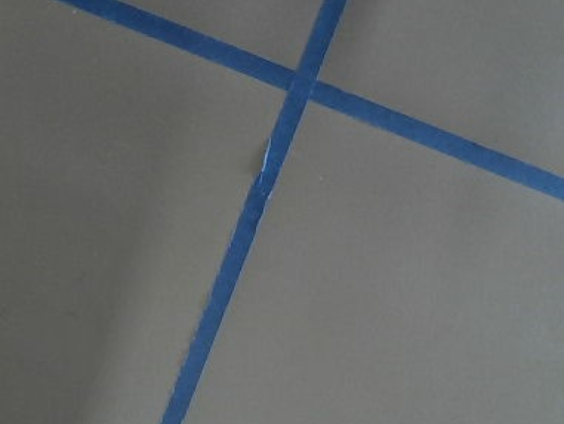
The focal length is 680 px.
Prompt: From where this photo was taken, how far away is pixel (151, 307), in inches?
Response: 13

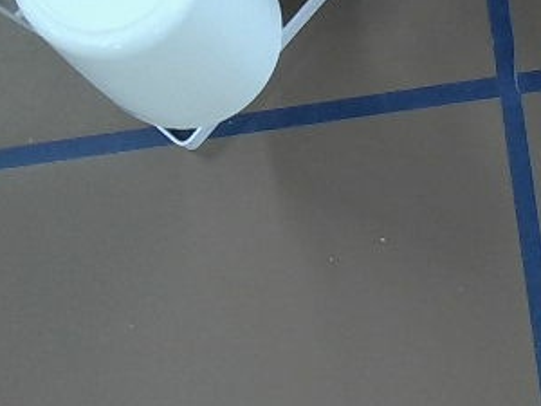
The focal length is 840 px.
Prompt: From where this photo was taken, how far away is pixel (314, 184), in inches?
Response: 16

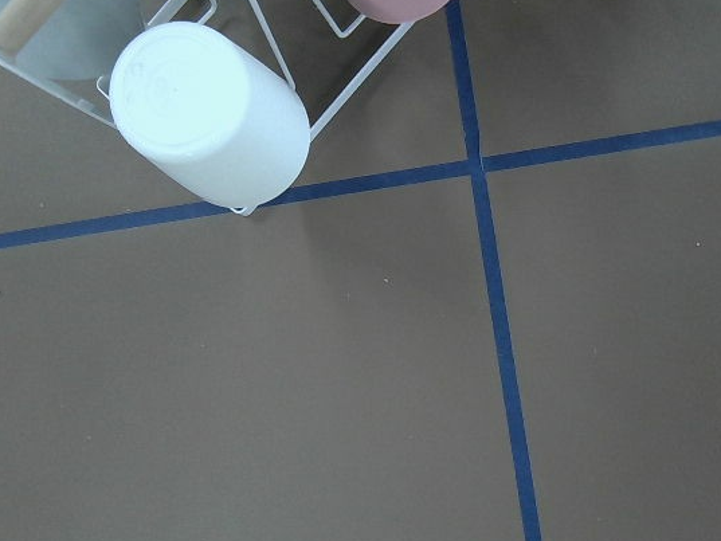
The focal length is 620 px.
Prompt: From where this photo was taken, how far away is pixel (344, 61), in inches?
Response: 16

